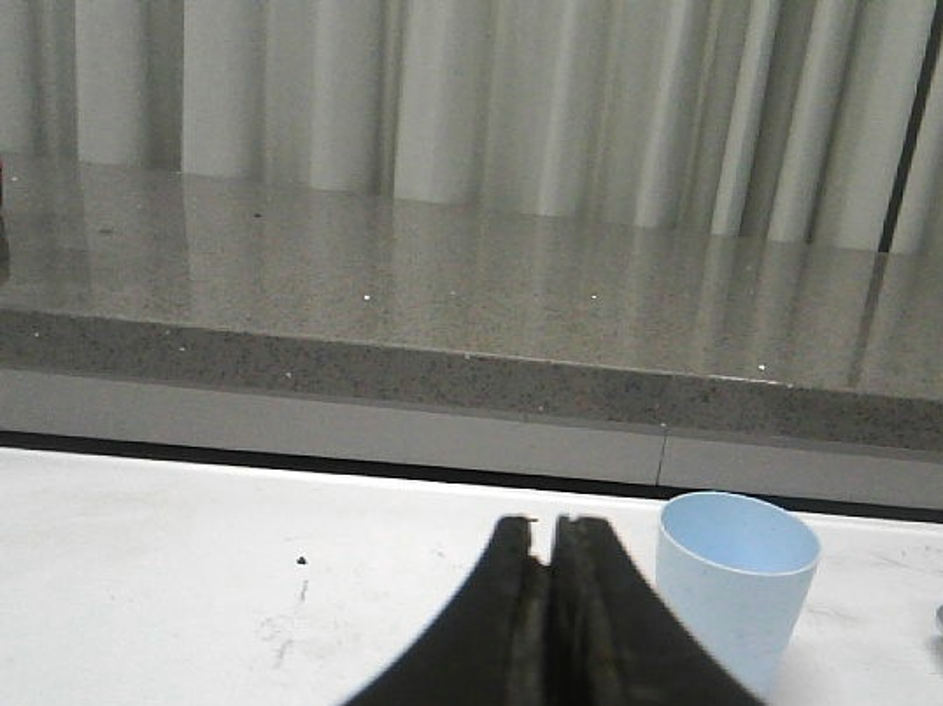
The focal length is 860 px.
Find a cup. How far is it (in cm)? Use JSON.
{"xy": [742, 596], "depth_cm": 37.5}
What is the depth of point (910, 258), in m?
1.178
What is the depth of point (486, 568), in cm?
10.7
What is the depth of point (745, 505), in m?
0.439
